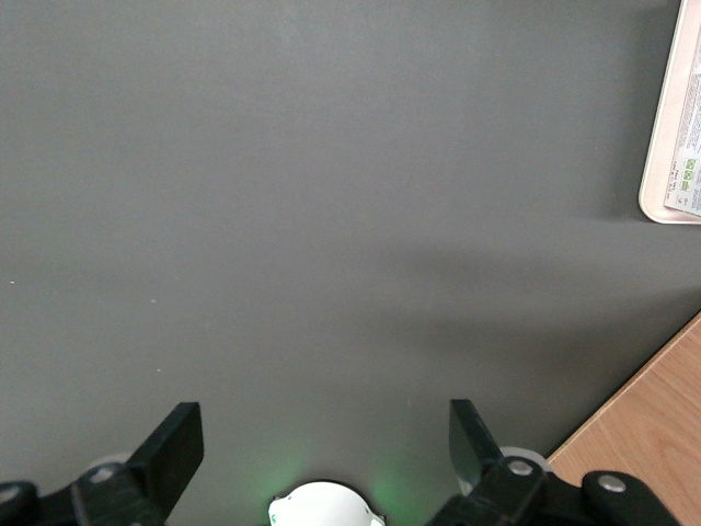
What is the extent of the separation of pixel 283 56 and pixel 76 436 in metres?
0.667

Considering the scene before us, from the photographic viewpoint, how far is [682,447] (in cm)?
45.2

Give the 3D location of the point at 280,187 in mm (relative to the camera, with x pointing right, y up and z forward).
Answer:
(-90, 100, 528)

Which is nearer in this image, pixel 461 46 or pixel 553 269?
pixel 461 46

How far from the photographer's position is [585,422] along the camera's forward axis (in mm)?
582

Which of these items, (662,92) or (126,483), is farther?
(662,92)

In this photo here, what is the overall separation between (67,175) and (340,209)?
35.9 centimetres

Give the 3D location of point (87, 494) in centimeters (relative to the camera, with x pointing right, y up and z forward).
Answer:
(-6.0, -5.1, 9.6)

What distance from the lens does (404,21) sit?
459mm

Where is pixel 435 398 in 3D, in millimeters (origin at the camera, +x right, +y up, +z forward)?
(116, -184, 603)

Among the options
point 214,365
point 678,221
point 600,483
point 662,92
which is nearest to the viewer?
point 600,483

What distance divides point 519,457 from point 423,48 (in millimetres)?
462

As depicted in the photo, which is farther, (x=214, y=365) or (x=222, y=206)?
(x=214, y=365)

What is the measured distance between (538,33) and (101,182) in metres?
0.551

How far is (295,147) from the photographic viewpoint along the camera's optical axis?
51.1 centimetres

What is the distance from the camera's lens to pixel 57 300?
2.000ft

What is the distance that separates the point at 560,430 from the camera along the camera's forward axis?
1.972 feet

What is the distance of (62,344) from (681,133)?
85.4 centimetres

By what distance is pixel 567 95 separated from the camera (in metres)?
0.467

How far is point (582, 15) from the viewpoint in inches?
17.43

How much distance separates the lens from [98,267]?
587 millimetres

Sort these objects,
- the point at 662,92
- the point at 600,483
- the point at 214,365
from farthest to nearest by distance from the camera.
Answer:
the point at 214,365, the point at 662,92, the point at 600,483

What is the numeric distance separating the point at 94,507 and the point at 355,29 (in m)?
0.494
